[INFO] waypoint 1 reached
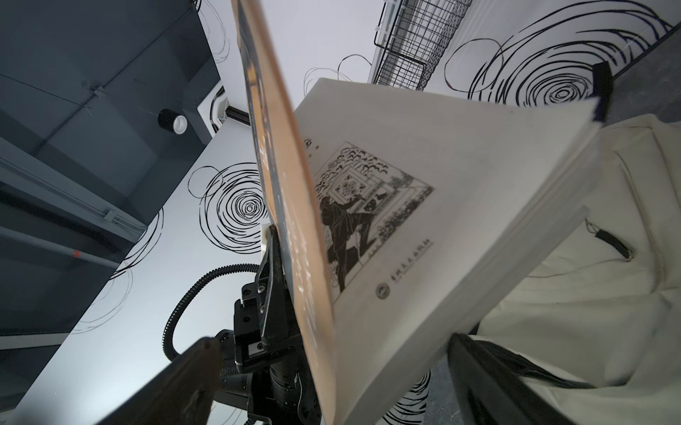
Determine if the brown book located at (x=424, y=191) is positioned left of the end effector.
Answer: No.
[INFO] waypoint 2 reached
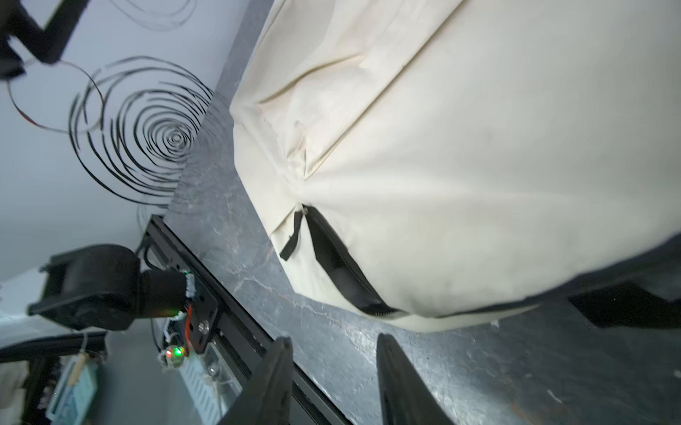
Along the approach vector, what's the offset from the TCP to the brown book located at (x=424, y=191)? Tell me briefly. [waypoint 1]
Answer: Estimated 2.3 cm.
